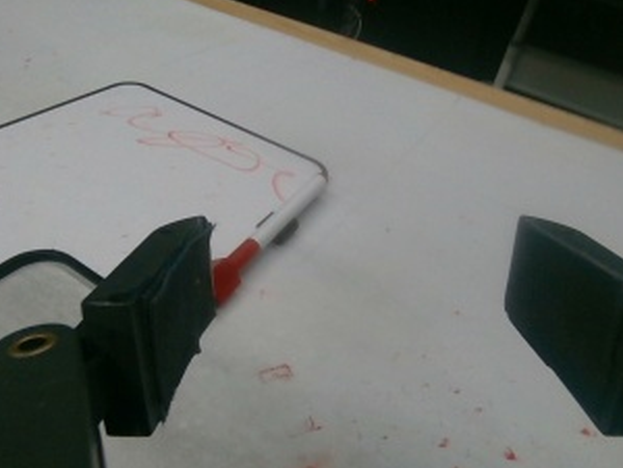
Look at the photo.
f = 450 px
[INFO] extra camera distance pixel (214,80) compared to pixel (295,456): 9 in
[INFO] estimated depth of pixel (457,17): 65 in
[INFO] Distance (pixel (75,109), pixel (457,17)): 65 in
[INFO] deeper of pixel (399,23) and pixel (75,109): pixel (399,23)
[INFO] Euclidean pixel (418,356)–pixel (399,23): 76 in
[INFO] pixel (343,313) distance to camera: 9 in
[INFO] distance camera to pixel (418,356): 8 in
